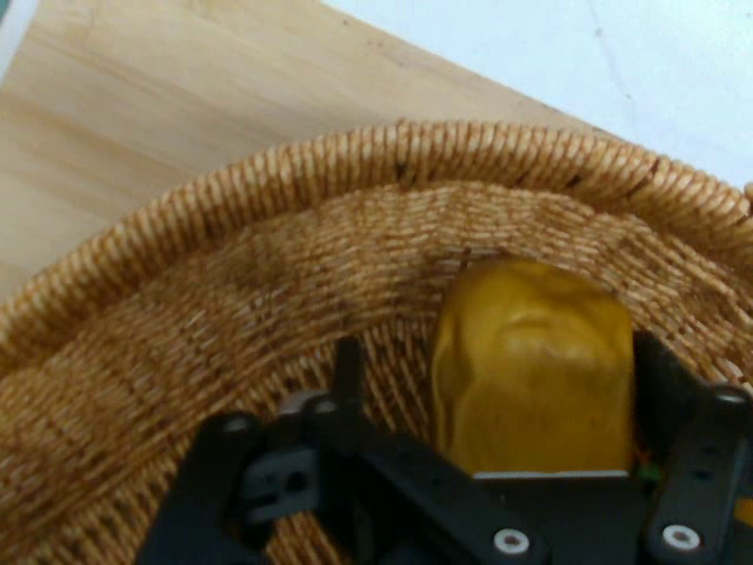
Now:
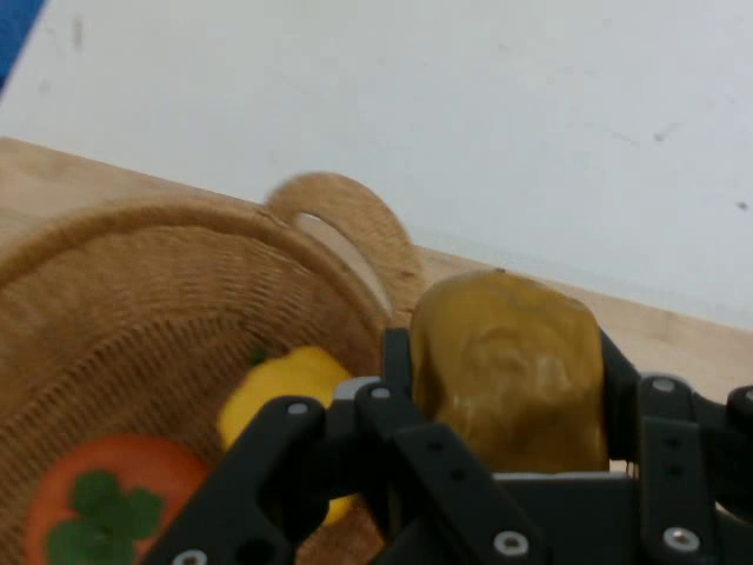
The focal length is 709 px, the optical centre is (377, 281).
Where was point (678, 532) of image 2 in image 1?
on the gripper
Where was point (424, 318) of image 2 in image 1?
moved
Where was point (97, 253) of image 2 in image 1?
[342, 221]
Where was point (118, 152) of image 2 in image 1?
out of view
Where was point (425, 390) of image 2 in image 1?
moved
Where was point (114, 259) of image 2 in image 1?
[367, 232]
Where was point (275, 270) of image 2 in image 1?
[682, 298]
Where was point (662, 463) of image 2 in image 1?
on the gripper
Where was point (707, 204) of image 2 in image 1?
out of view
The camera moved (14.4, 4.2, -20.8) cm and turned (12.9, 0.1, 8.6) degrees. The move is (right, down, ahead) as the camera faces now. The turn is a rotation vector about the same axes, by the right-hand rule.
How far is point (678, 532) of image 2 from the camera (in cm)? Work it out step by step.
Match in image 1: it moves with the camera, so can't triangulate
Depth by eye: about 9.6 cm
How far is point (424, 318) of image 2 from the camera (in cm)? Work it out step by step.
Match in image 1: it moved, so can't triangulate
Depth by eye: about 17.6 cm
